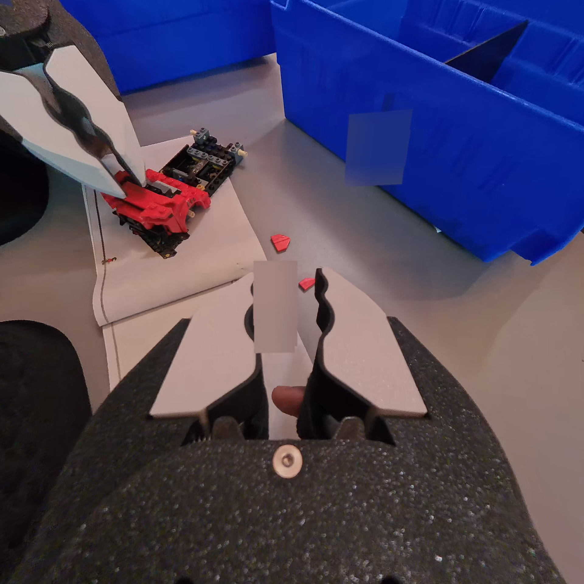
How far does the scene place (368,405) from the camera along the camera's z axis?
2.50 inches

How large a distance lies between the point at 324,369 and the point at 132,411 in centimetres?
5.2

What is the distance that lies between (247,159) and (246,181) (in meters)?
0.033

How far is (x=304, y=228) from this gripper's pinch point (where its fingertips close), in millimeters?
92

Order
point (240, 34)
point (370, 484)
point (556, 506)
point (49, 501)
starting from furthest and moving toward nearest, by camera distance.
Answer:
1. point (240, 34)
2. point (556, 506)
3. point (49, 501)
4. point (370, 484)

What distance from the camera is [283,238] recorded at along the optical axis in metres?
0.212

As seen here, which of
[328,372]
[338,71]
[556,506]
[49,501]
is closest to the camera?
[328,372]

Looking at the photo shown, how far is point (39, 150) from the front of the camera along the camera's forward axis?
152mm

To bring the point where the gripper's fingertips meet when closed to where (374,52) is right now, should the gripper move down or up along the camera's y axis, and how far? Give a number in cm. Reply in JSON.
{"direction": "up", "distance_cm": 15.1}

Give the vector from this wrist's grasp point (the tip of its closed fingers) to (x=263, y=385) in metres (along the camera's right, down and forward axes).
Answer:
(-0.018, 0.072, 0.019)

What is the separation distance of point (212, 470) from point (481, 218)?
0.728 feet

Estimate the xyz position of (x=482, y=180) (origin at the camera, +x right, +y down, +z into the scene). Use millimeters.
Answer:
(127, -74, 163)

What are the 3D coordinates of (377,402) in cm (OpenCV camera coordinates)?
(2.2, 2.9, 6.4)

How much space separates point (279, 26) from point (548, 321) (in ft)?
1.086

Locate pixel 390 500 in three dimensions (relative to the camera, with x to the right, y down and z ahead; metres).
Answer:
(0.018, 0.038, 0.044)

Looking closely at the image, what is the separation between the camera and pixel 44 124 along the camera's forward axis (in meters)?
0.152

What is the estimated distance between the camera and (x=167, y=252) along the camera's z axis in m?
0.199

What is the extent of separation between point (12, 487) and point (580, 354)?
359 mm

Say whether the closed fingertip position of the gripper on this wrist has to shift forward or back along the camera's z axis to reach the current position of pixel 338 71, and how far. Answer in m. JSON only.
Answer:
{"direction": "forward", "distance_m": 0.052}

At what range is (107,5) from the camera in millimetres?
231

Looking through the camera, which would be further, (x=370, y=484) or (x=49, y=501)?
(x=49, y=501)

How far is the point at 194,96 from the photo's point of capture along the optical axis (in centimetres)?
30.3

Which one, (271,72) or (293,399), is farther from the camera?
(271,72)

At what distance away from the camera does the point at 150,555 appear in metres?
0.039

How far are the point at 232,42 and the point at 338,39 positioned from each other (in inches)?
8.04

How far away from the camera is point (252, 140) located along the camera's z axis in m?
0.271

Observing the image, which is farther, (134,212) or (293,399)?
(134,212)
